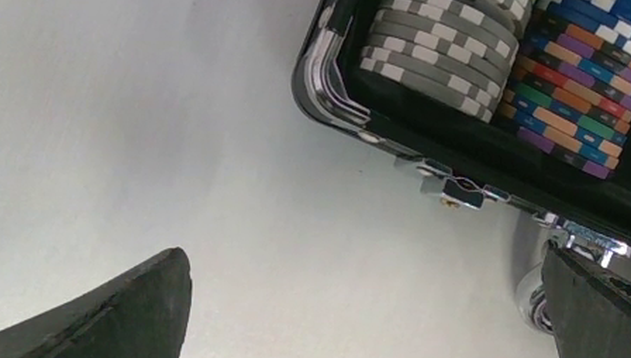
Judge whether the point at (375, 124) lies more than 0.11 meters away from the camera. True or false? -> true
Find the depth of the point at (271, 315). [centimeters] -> 18.4 centimeters
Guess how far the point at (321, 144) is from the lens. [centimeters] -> 18.5 centimeters
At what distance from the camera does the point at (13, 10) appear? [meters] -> 0.164 meters
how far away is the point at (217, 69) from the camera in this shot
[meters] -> 0.177 meters
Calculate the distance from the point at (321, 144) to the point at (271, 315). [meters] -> 0.054 meters
